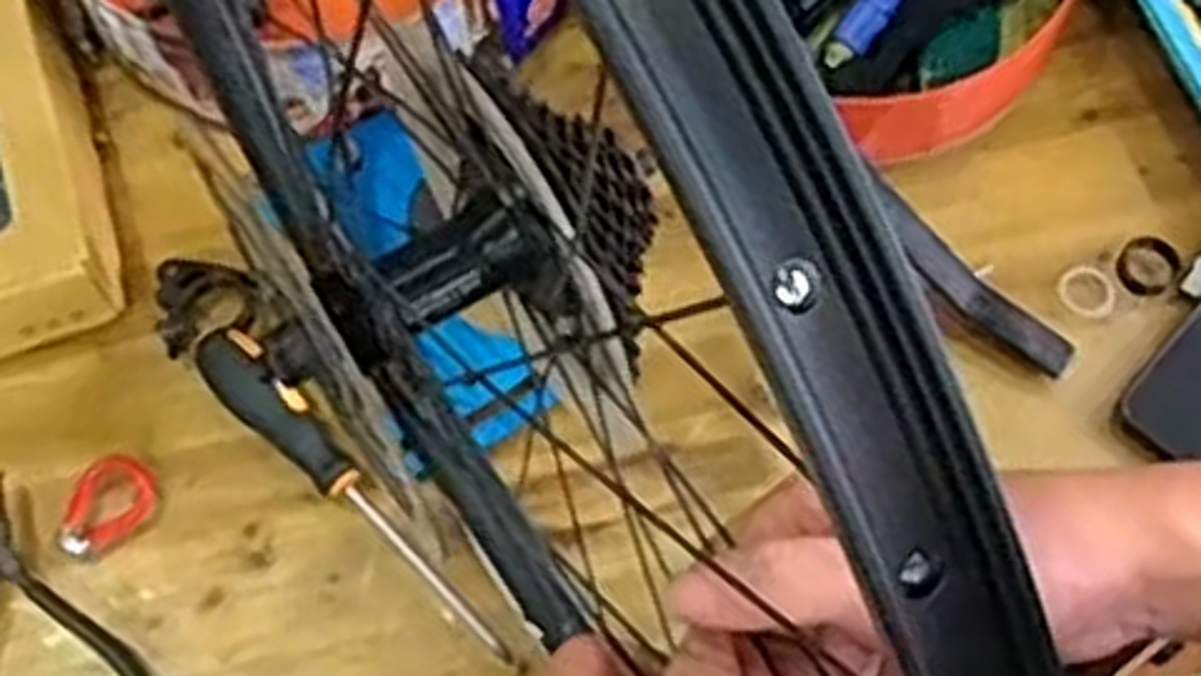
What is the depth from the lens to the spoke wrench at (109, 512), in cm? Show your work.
Opposite edges: (109, 454), (109, 551)
True size across the view ≈ 4.7 cm
Size in the image = 551 − 454 = 97 px
Focal length ≈ 1500 px
Depth = focal length × true size / size in the image = 1500 × 4.7 / 97 = 72.7 cm
